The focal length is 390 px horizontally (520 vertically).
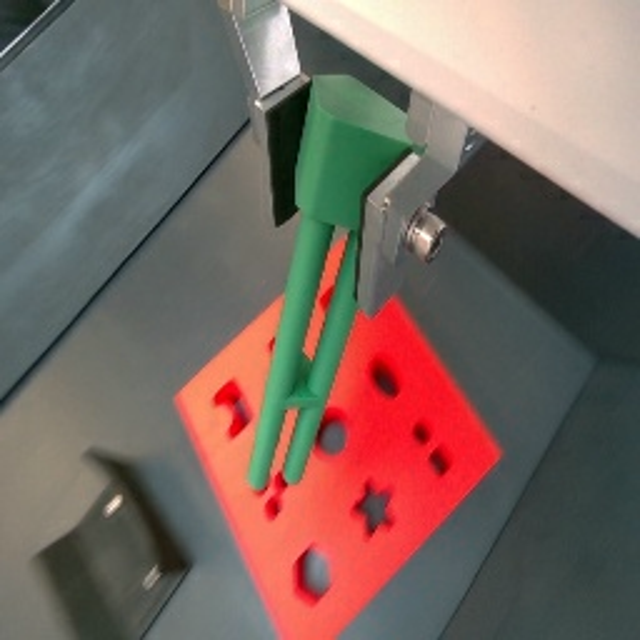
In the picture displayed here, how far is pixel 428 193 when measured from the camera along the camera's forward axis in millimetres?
104

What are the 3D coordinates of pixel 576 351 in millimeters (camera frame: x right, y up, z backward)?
(286, -26, -420)

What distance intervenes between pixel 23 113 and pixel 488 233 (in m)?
0.551

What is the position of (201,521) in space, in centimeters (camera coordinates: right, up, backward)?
(-12.0, -16.3, -41.9)

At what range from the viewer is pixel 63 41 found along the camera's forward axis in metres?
0.463

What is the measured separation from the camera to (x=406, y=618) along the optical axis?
37.0 centimetres

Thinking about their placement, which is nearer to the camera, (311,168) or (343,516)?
(311,168)

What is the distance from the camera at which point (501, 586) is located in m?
0.348

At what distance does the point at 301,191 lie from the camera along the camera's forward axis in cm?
13.2

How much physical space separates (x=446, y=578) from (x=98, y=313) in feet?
1.548

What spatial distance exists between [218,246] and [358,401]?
251 millimetres

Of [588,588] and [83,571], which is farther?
[83,571]

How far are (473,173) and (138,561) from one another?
473 mm

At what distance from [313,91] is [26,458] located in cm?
51.5

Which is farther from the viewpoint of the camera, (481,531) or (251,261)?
(251,261)

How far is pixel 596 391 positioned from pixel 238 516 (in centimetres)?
36.9

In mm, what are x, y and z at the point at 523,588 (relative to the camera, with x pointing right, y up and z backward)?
(183, -175, -335)

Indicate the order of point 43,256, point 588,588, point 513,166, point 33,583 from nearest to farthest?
point 588,588 < point 513,166 < point 33,583 < point 43,256

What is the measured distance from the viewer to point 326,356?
169 mm

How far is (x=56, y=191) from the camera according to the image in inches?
18.78

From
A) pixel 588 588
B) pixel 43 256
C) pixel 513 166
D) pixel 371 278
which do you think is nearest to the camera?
pixel 371 278

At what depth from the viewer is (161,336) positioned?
48.7 cm

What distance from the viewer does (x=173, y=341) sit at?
0.483m
